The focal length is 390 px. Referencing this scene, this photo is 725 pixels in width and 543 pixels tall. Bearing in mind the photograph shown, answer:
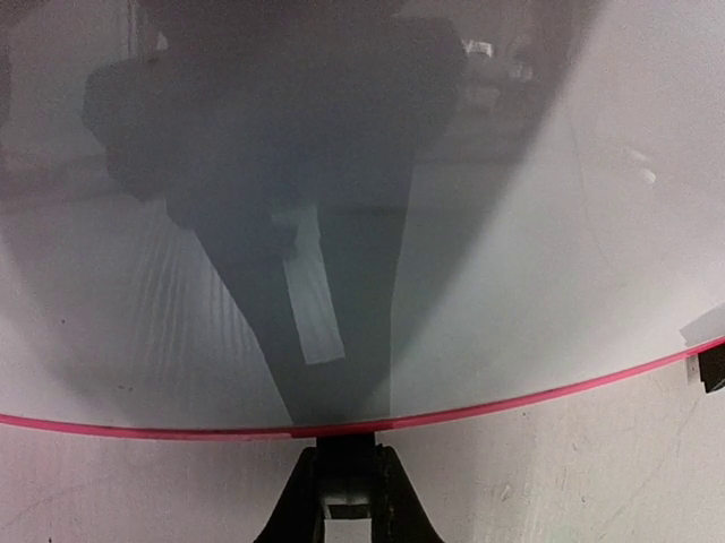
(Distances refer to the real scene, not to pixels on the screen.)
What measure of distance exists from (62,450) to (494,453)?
133mm

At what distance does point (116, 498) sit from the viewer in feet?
0.281

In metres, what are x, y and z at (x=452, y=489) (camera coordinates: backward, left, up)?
(-0.099, -0.030, -0.066)

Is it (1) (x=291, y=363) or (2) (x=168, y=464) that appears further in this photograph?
(2) (x=168, y=464)

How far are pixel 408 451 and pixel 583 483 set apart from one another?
0.069 m

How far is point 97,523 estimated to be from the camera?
8.2 cm

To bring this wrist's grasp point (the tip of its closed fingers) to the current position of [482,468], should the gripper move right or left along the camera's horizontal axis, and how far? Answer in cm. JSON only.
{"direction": "right", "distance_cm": 3.9}

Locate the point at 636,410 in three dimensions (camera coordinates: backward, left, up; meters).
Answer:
(-0.111, -0.107, -0.055)

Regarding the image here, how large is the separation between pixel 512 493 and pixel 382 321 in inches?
3.36

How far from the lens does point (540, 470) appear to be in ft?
0.337

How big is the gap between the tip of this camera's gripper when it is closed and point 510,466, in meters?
0.051

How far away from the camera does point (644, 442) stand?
4.28 inches

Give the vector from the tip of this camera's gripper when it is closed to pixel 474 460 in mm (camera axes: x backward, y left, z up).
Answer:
(-8, -36, -7)

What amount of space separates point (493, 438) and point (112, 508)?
0.388 ft

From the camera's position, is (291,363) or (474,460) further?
(474,460)

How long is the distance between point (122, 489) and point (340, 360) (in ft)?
0.274

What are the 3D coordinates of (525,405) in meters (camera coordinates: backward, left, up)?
(-0.106, -0.054, -0.044)

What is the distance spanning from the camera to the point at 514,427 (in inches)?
4.14

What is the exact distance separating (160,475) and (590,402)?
0.457ft

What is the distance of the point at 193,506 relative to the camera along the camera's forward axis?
0.089 m

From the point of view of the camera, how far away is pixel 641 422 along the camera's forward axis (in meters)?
0.110

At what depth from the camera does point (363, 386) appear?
0.250 ft

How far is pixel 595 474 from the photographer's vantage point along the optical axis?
104mm
